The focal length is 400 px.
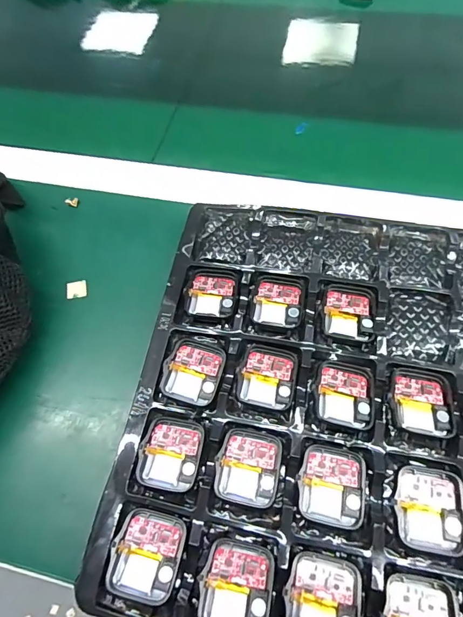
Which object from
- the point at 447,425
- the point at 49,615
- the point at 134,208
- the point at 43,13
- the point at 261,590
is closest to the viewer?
the point at 261,590

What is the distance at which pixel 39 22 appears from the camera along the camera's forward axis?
1.463 meters

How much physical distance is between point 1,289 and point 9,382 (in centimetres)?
6.6

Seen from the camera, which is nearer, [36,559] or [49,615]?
[36,559]

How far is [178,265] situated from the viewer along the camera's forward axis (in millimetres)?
307

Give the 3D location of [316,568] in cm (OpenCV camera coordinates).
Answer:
(4.6, 14.1, 21.6)

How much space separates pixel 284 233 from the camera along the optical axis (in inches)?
12.79

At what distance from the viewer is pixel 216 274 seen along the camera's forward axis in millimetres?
306

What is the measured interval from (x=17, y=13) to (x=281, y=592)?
5.667 ft

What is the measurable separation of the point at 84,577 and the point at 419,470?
0.197 m

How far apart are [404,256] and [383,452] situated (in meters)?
0.147

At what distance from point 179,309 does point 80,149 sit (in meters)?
0.625

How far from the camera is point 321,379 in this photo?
259mm

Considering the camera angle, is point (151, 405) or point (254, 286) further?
point (254, 286)

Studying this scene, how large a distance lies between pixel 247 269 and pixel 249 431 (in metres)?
0.120

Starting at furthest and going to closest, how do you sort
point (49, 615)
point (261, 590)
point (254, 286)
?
1. point (49, 615)
2. point (254, 286)
3. point (261, 590)

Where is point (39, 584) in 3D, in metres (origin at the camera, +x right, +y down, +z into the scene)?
(-0.398, 0.572, 0.825)

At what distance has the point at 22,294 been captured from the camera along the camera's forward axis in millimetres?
293

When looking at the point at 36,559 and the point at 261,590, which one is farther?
the point at 36,559

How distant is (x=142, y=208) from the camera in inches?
15.06

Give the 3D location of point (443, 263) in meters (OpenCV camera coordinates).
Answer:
(0.159, -0.034, 0.299)

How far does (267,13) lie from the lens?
0.523 m

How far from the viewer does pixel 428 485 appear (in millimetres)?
229
